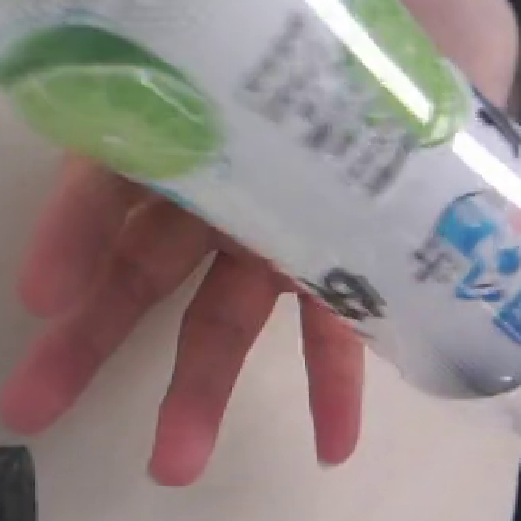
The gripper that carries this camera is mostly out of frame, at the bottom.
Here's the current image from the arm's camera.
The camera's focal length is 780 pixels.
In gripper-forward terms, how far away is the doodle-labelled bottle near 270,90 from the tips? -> Around 7 mm
